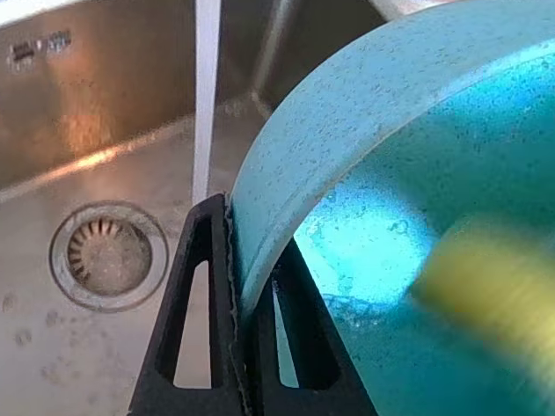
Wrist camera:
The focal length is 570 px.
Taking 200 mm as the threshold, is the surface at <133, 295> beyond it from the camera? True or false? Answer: true
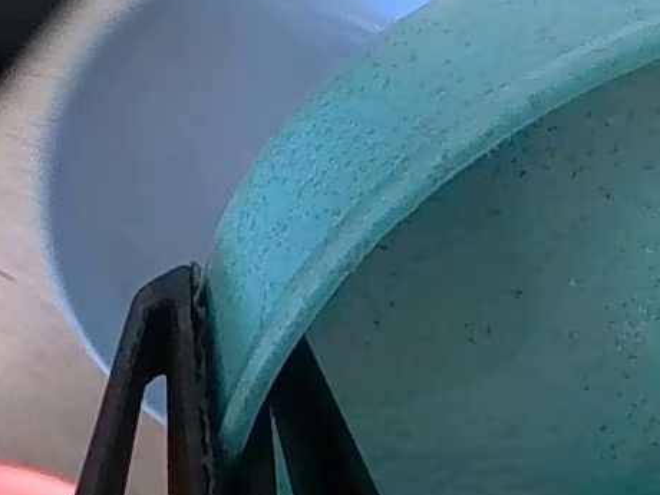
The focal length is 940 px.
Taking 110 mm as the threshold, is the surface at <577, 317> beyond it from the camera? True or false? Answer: true
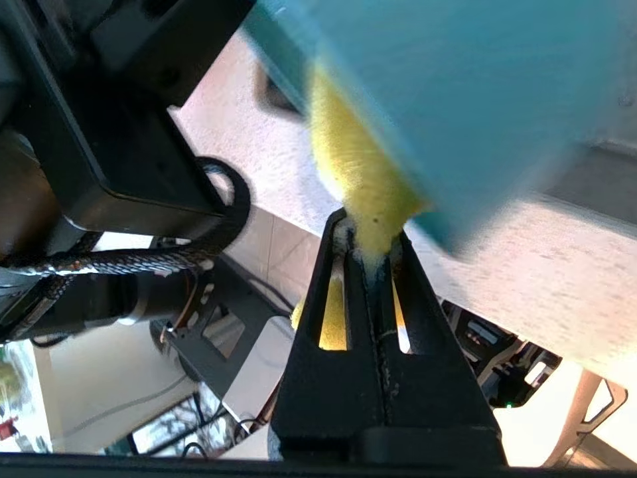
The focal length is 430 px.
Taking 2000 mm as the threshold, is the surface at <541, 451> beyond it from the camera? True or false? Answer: false
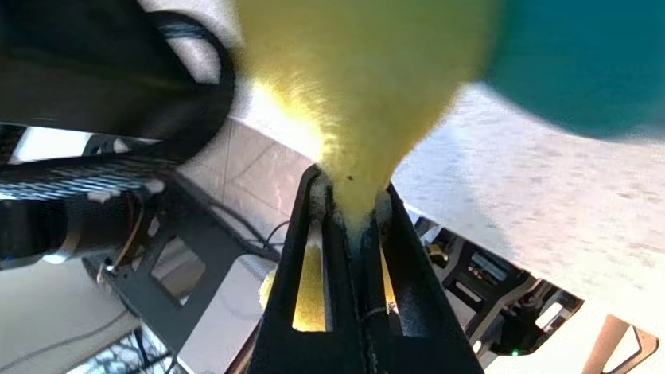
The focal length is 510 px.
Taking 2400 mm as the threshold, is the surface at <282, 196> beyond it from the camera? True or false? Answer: false
